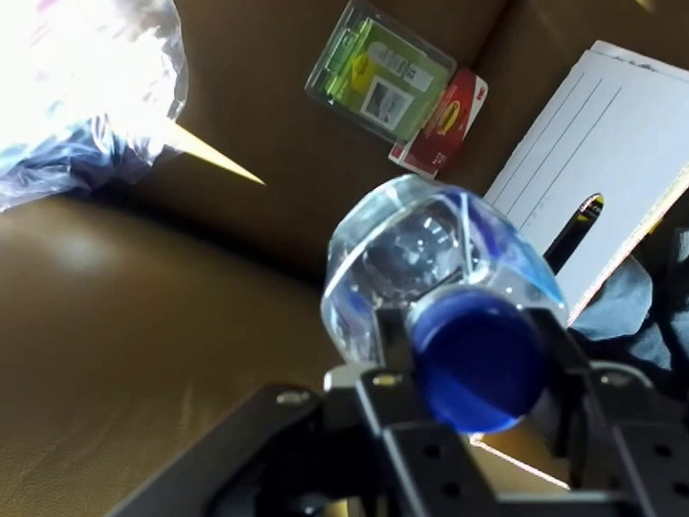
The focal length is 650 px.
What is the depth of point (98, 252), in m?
0.540
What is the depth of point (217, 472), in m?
0.101
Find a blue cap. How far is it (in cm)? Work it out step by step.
Location: (477, 342)
Edges: (469, 287), (490, 432)
Apparent span = √((490 - 469)² + (432 - 287)²) = 147 px
Real span ≈ 3.5 cm
Distance = focal length · real span / apparent span = 650 · 3.5 / 147 = 15.5 cm
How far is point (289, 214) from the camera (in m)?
0.703
